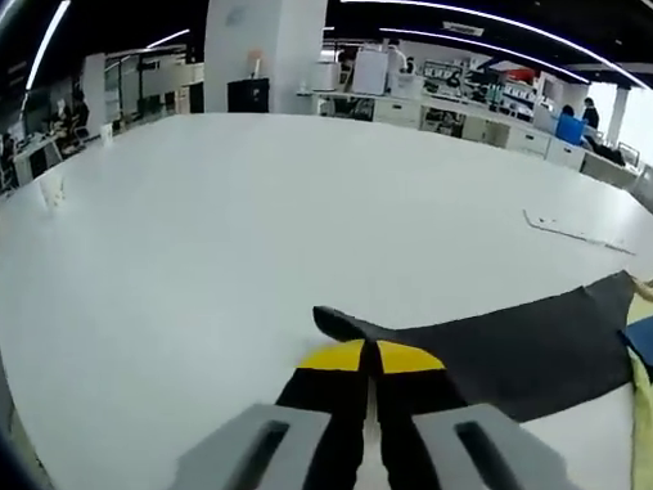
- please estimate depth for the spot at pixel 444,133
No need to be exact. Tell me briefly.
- The distance from the camera to the spot at pixel 444,133 is 163 in.
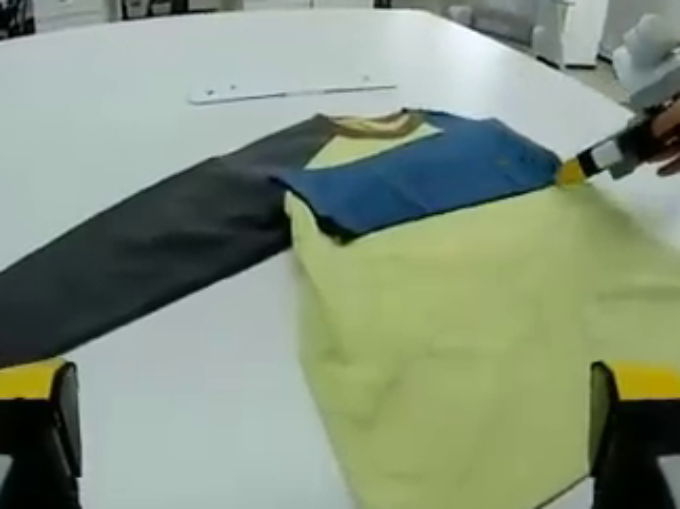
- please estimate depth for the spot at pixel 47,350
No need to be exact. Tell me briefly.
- The distance from the camera to the spot at pixel 47,350 is 9 in.
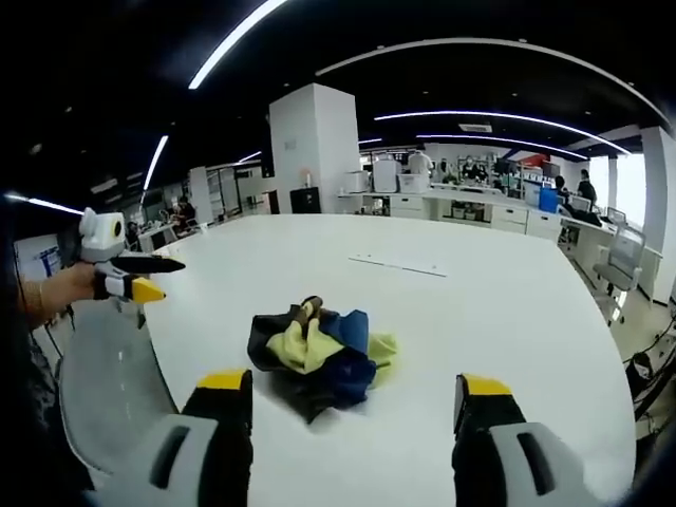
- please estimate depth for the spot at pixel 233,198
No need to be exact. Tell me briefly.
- The distance from the camera to the spot at pixel 233,198 is 228 in.
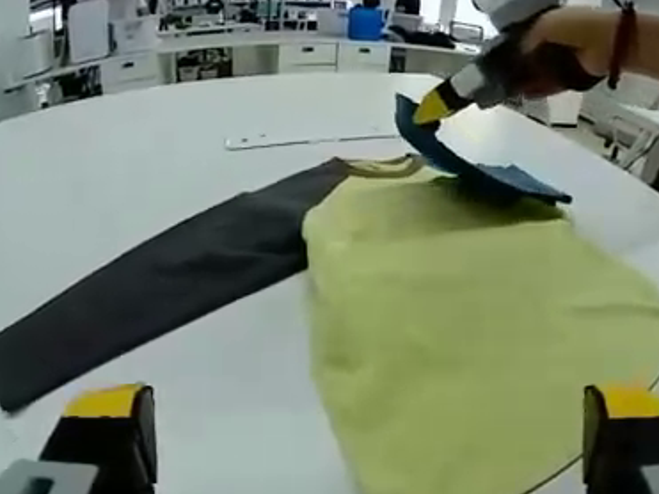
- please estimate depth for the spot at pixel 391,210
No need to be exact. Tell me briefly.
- The distance from the camera to the spot at pixel 391,210 is 16 in.
